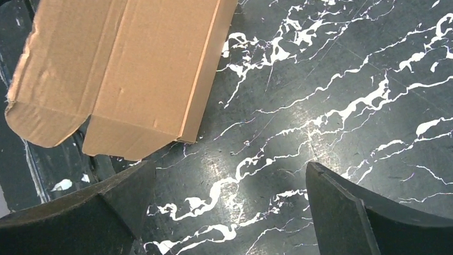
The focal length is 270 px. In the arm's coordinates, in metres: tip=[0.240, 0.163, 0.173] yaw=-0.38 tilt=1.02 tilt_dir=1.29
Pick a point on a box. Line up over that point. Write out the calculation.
Box: at (117, 65)
Going straight down, the gripper lands at: (256, 170)
Error right in the picture: about -0.090 m
Error up in the picture: about 0.077 m
Picture right, in the arm's axes = (cos(yaw), sin(yaw)) = (cos(-0.38), sin(-0.38)) = (0.929, -0.371)
Picture up, in the arm's axes = (-sin(yaw), cos(yaw)) = (0.371, 0.929)
Move = error right * picture right + error up * picture up = -0.090 * (0.929, -0.371) + 0.077 * (0.371, 0.929) = (-0.055, 0.105) m
Target = tip + move = (0.240, 0.163) + (-0.055, 0.105) = (0.185, 0.268) m
Distance to move = sqrt((-0.055)^2 + 0.105^2) = 0.119 m
Lined up to begin with (within 0.02 m)? 0.119 >= 0.02, so no
